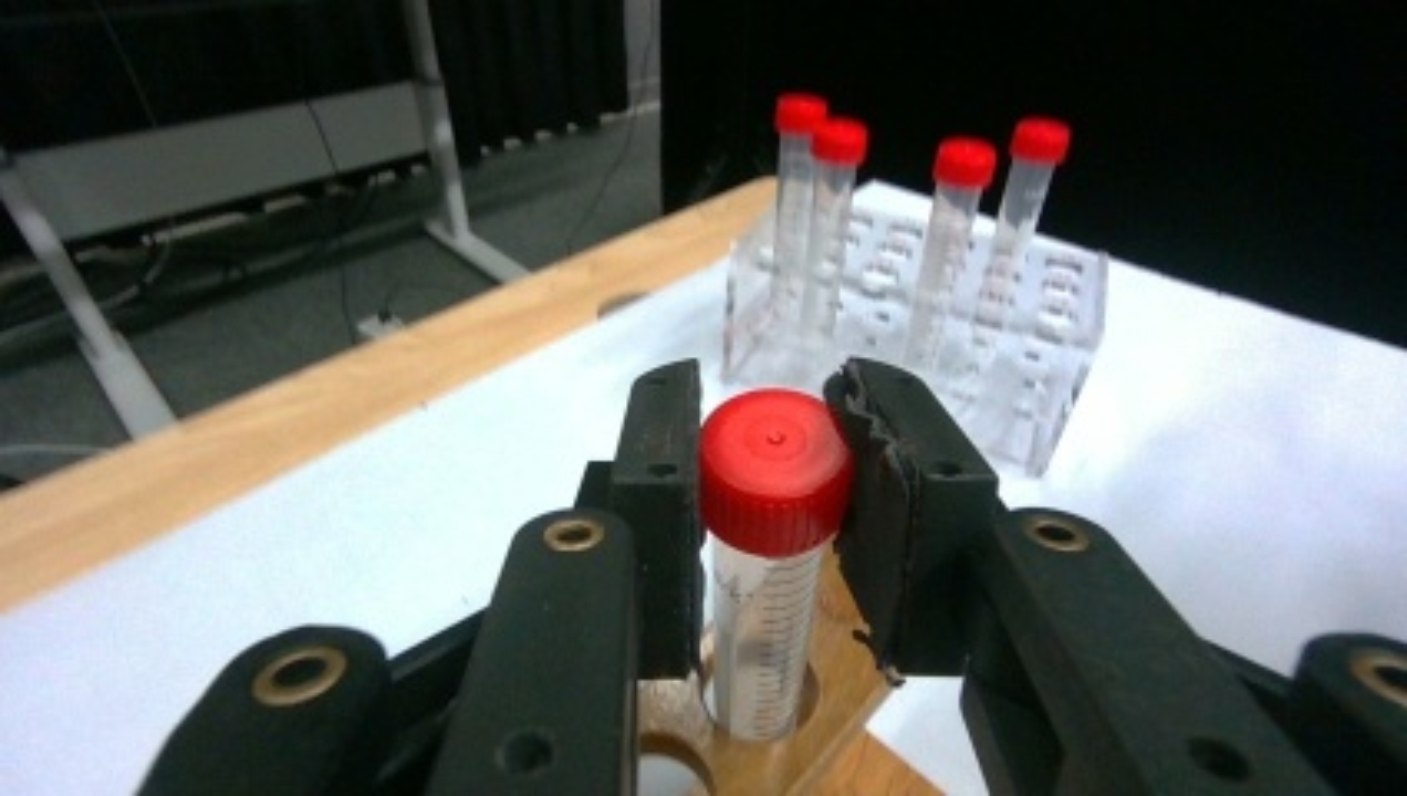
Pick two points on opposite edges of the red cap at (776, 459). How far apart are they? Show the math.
True span ≈ 2.0 cm
Endpoints: (776, 389), (776, 555)
Span in pixels = 555 - 389 = 166 px
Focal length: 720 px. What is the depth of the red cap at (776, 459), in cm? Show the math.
Distance from the camera = focal length * true span / span in pixels = 720 * 2.0 / 166 = 8.7 cm
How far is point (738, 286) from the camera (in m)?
0.325
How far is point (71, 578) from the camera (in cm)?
28.0
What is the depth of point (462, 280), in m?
1.660
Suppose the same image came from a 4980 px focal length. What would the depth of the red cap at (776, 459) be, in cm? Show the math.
Distance from the camera = focal length * true span / span in pixels = 4980 * 2.0 / 166 = 60.0 cm
